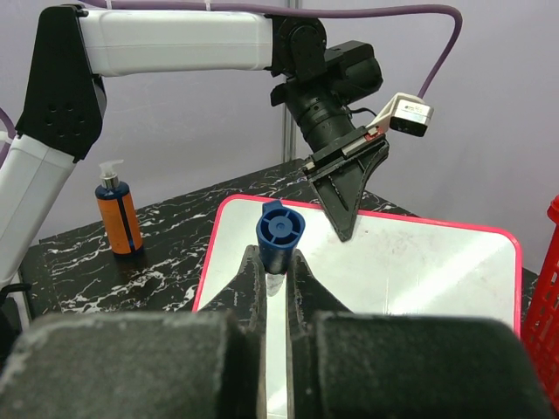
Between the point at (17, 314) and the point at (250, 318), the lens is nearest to the point at (250, 318).
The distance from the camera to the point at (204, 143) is 87.1 centimeters.
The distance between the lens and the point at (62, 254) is 64.5 centimeters.
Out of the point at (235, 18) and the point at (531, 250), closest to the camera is the point at (235, 18).
